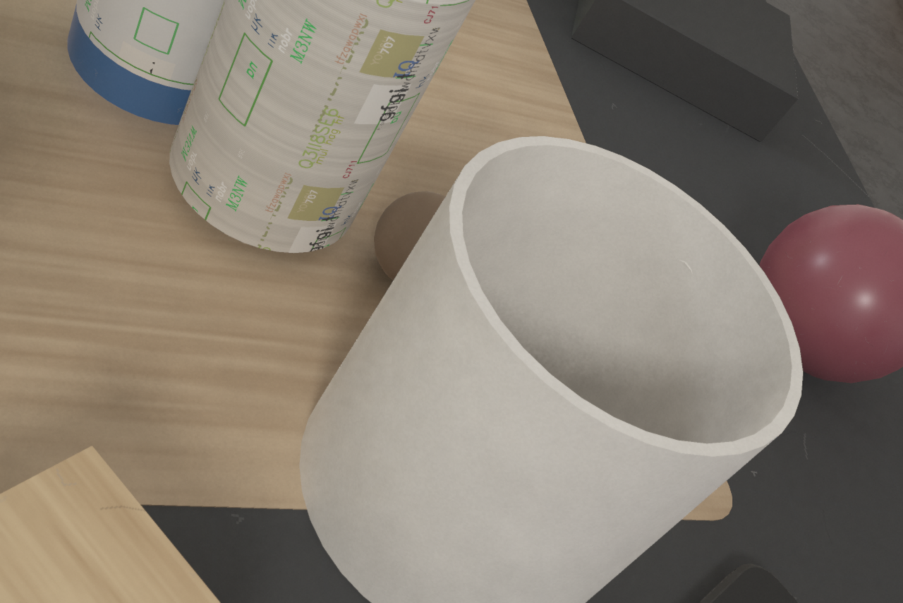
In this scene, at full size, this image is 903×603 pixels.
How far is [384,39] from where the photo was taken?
10.68 inches

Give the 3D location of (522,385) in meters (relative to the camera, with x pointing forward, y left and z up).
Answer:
(0.213, -0.014, -0.016)

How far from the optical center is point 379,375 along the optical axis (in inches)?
9.77

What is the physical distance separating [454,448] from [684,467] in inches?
1.88

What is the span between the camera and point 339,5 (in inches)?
10.40

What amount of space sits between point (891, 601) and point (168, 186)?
0.871 ft

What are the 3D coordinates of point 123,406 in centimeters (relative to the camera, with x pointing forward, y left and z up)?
(27.5, 8.3, -2.6)

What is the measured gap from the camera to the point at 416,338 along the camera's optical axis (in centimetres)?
23.4

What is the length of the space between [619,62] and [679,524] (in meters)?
0.249

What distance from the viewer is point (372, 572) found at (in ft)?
0.868

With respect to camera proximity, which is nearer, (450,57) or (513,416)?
(513,416)

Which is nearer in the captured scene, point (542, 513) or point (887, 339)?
point (542, 513)

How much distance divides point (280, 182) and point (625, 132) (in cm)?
21.2

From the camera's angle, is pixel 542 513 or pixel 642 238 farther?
pixel 642 238

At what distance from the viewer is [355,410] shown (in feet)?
0.845

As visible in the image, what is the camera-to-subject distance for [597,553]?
9.60 inches

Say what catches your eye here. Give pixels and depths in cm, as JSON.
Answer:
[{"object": "ball", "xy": [842, 290], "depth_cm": 37.2}]

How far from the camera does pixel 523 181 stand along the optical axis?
27.2 cm
